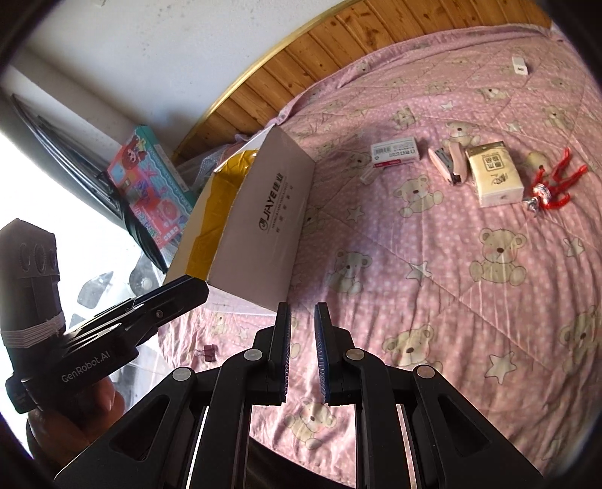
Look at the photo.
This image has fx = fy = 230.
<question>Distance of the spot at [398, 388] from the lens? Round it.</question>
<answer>roughly 0.06 m</answer>
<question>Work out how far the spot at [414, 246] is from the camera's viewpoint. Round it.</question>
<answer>roughly 0.23 m</answer>
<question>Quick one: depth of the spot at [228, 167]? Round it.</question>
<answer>roughly 0.49 m</answer>
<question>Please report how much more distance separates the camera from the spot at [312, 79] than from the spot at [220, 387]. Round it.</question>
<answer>roughly 0.50 m</answer>
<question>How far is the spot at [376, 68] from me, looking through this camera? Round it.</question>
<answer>roughly 0.46 m</answer>
